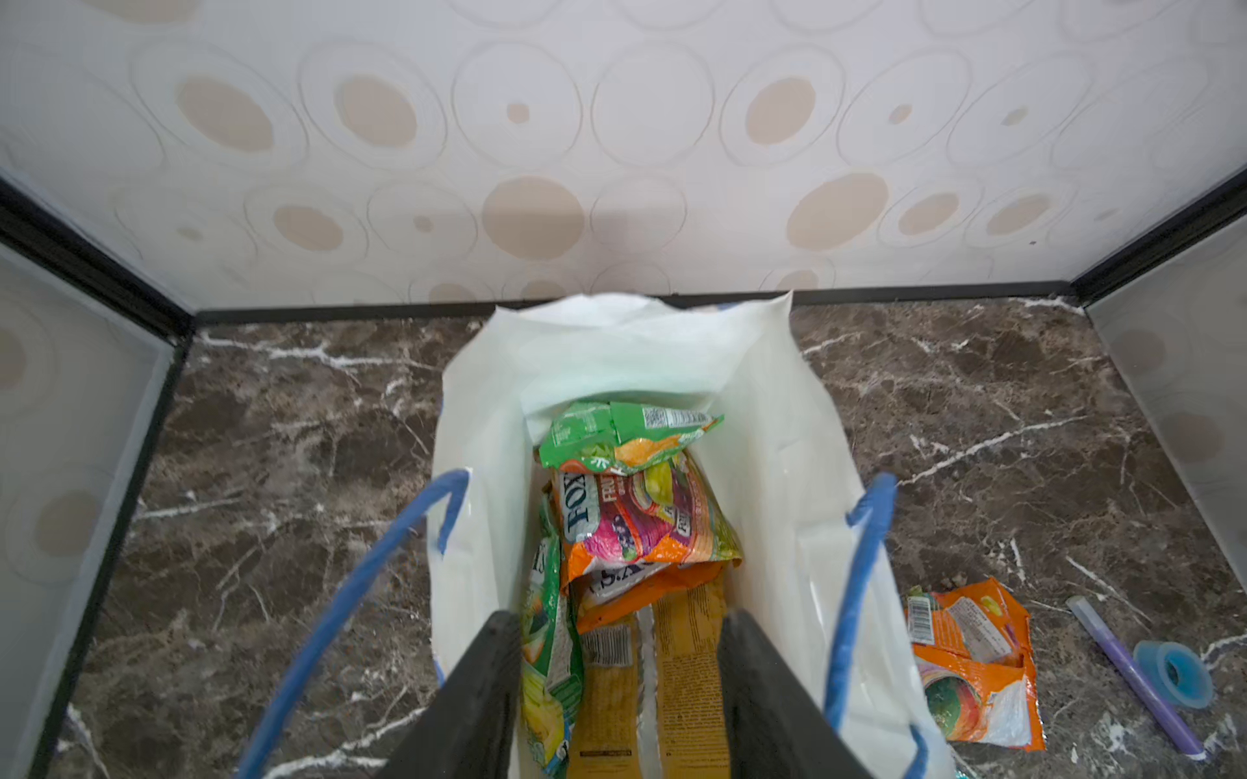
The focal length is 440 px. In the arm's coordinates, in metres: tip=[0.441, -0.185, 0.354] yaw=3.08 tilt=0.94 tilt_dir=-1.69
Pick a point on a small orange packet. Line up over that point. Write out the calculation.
Small orange packet: at (971, 623)
Going straight down, the gripper lands at: (592, 624)
Error right in the picture ≈ 0.334 m
Error up in the picture ≈ -0.001 m
Picture right, in the arm's axes = (cos(yaw), sin(yaw)) = (cos(3.08), sin(3.08)) = (-0.998, 0.062)
Picture up, in the arm's axes = (-sin(yaw), cos(yaw)) = (-0.062, -0.998)
Move = error right × picture right + error up × picture up = 0.334 × (-0.998, 0.062) + (-0.001) × (-0.062, -0.998) = (-0.333, 0.022) m
New position = tip + move = (0.441, -0.185) + (-0.333, 0.022) = (0.108, -0.163) m
Length of the move = √((-0.333)² + 0.022²) = 0.334 m
Lined up already (within 0.02 m)? 0.334 ≥ 0.02, so no
